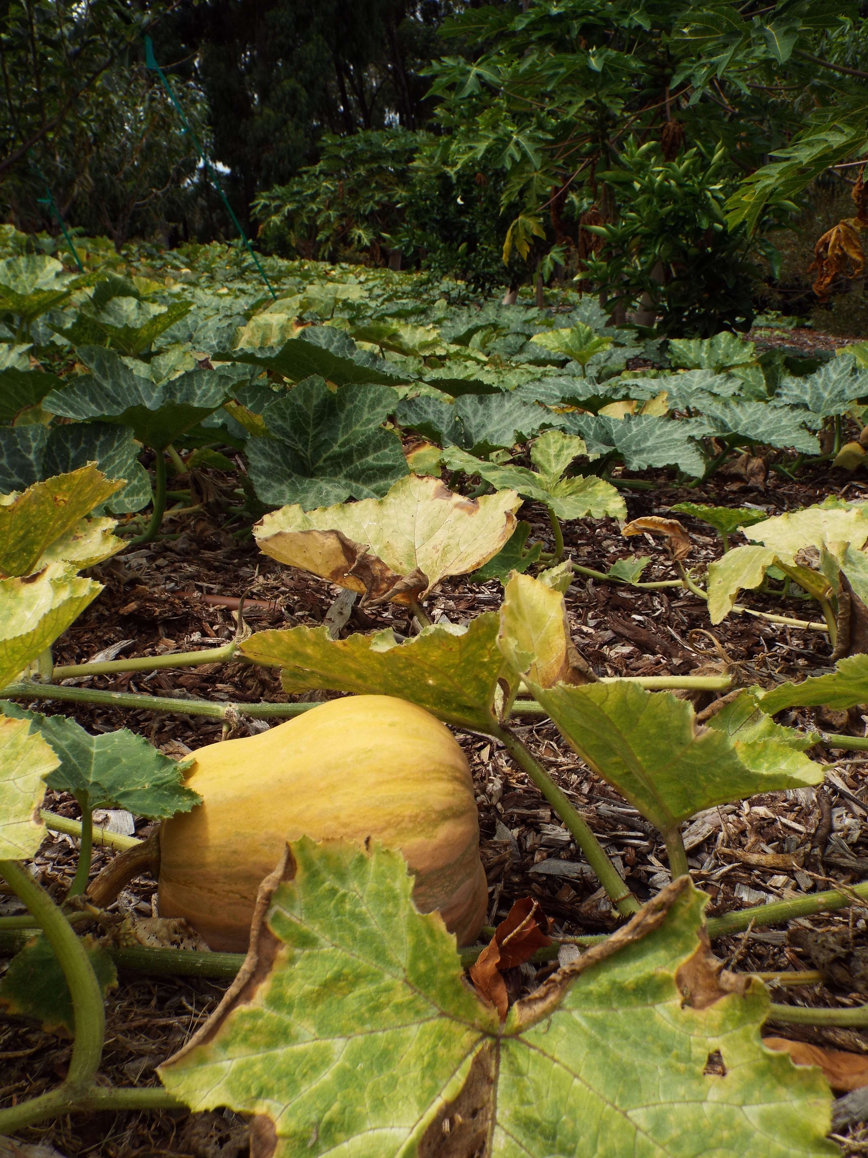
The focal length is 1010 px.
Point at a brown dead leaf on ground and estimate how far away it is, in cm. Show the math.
Pixel: (509, 951)
Endpoints: (484, 1000), (536, 901)
Span in pixels = √((536 − 484)² + (1000 − 901)²) = 112 px
Actual span ≈ 6.8 cm
Distance = focal length × actual span ÷ span in pixels = 1010 × 6.8 ÷ 112 = 61.3 cm
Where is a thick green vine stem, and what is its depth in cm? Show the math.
Pixel: (572, 825)
Endpoints: (500, 727), (634, 910)
Span in pixels = √((634 − 500)² + (910 − 727)²) = 227 px
Actual span ≈ 13.9 cm
Distance = focal length × actual span ÷ span in pixels = 1010 × 13.9 ÷ 227 = 61.8 cm
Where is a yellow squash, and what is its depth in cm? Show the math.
Pixel: (325, 803)
Endpoints: (161, 844), (471, 786)
Span in pixels = √((471 − 161)² + (844 − 786)²) = 315 px
Actual span ≈ 19.3 cm
Distance = focal length × actual span ÷ span in pixels = 1010 × 19.3 ÷ 315 = 61.9 cm
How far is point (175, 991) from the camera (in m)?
0.625
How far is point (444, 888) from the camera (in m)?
0.603
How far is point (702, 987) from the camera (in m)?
0.474
